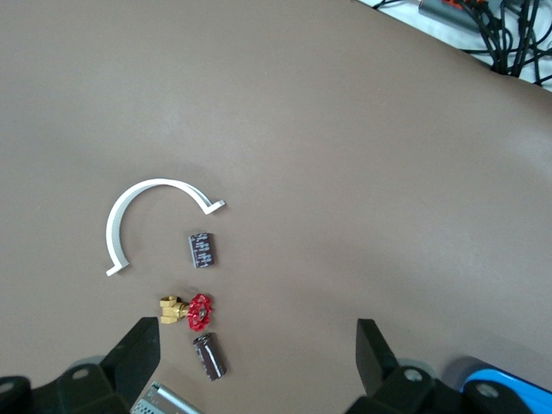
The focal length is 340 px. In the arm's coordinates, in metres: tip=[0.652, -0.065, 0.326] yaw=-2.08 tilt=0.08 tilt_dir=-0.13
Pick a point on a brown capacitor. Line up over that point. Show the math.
Brown capacitor: at (208, 348)
Going straight down, the gripper lands at: (279, 249)
Offset right in the image ≈ -0.107 m
Offset up in the image ≈ -0.143 m
Image right, in the arm's axes = (cos(yaw), sin(yaw)) = (cos(-2.08), sin(-2.08)) = (-0.487, -0.873)
Image up, in the arm's axes = (-sin(yaw), cos(yaw)) = (0.873, -0.487)
Move = offset right × image right + offset up × image up = -0.107 × (-0.487, -0.873) + (-0.143) × (0.873, -0.487) = (-0.073, 0.163) m
Target = tip + move = (0.652, -0.065) + (-0.073, 0.163) = (0.579, 0.098) m
Distance to move = √((-0.073)² + 0.163²) = 0.179 m
Lined up already (within 0.02 m)? 0.179 ≥ 0.02, so no
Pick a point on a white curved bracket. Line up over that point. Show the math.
White curved bracket: at (119, 260)
Going straight down, the gripper lands at: (279, 249)
Offset right in the image ≈ -0.233 m
Offset up in the image ≈ -0.011 m
Image right, in the arm's axes = (cos(yaw), sin(yaw)) = (cos(-2.08), sin(-2.08)) = (-0.487, -0.873)
Image up, in the arm's axes = (-sin(yaw), cos(yaw)) = (0.873, -0.487)
Move = offset right × image right + offset up × image up = -0.233 × (-0.487, -0.873) + (-0.011) × (0.873, -0.487) = (0.104, 0.209) m
Target = tip + move = (0.652, -0.065) + (0.104, 0.209) = (0.756, 0.144) m
Distance to move = √(0.104² + 0.209²) = 0.233 m
Lined up already (within 0.02 m)? 0.233 ≥ 0.02, so no
